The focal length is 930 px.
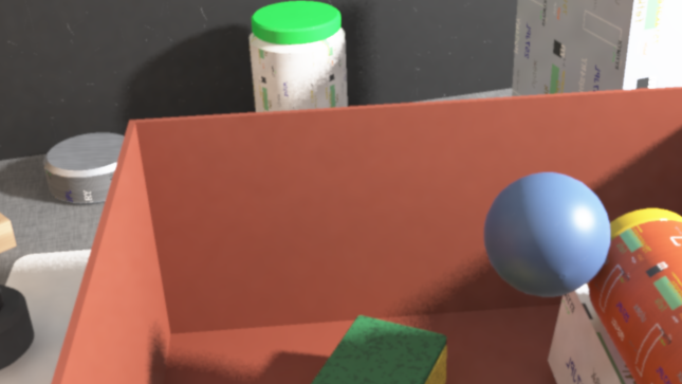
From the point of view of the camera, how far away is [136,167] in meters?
0.578

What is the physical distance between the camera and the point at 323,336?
0.656 meters

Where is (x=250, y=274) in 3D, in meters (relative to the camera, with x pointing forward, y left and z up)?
(0.646, 0.063, -0.057)

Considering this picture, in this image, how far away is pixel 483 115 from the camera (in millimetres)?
598

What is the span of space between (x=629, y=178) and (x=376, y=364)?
21.8 cm

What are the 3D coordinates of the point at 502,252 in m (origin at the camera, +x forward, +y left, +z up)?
(0.478, -0.084, -0.031)

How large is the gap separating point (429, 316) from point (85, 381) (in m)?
0.317

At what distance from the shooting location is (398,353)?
576mm

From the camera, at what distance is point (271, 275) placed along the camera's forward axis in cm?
64.7

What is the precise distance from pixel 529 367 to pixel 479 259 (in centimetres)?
8.3

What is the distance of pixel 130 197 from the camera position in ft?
1.803

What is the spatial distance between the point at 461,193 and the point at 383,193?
53 millimetres

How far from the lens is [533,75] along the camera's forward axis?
31.46 inches

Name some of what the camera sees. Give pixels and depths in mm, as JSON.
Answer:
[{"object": "can", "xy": [83, 167], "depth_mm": 829}, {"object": "sponge", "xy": [367, 371], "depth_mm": 562}, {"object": "ball", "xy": [547, 234], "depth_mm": 464}]

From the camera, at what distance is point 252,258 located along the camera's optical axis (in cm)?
63.9
